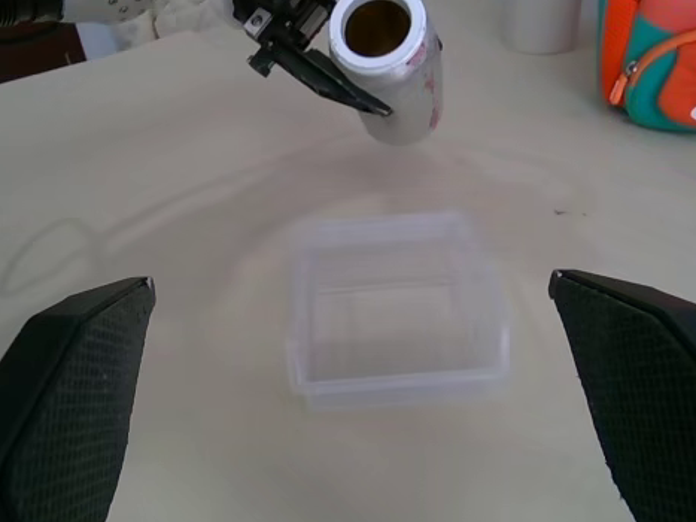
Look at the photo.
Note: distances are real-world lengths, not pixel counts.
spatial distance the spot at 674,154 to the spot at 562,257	7 in.
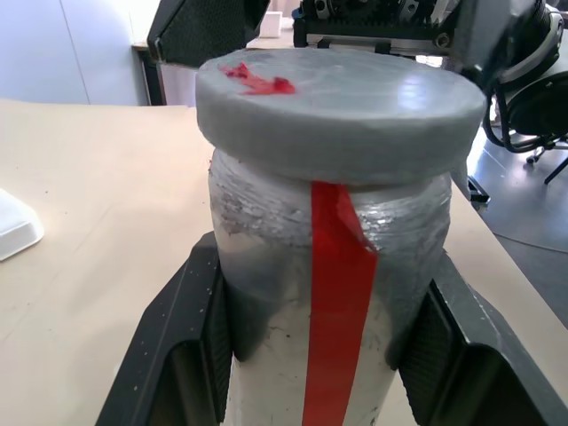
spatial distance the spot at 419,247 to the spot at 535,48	11 in.
